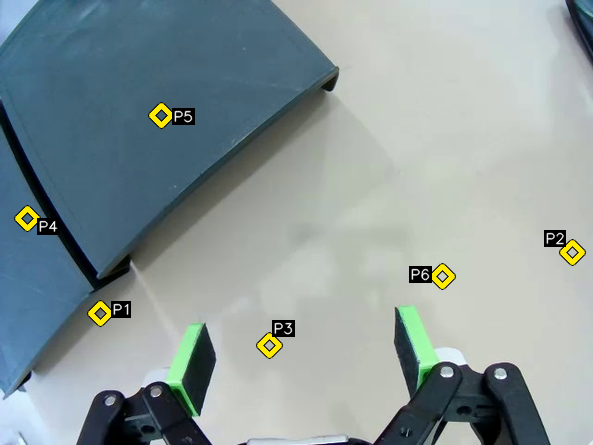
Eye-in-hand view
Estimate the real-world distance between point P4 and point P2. 43.9 centimeters
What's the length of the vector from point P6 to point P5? 22.5 centimeters
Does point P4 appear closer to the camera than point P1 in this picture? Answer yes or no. yes
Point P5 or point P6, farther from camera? point P6
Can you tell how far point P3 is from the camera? 24.5 centimeters
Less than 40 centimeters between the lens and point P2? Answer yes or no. yes
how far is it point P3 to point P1 16.8 centimeters
